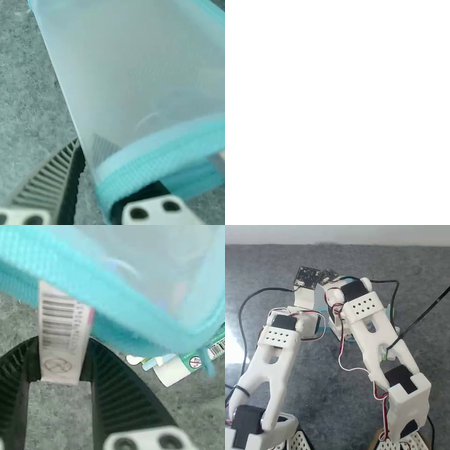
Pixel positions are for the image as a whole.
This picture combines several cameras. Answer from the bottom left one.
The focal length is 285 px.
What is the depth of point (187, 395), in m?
0.240
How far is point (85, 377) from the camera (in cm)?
12.4
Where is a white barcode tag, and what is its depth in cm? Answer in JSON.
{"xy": [58, 322], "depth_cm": 10.1}
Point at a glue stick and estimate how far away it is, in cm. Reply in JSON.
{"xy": [218, 345], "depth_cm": 20.6}
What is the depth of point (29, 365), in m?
0.114
